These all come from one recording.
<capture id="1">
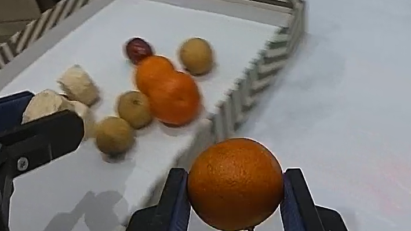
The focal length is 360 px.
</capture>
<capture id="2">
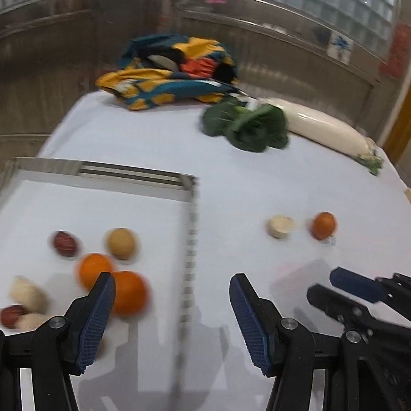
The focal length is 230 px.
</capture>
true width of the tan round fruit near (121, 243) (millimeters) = 28
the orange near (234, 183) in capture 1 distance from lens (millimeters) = 107
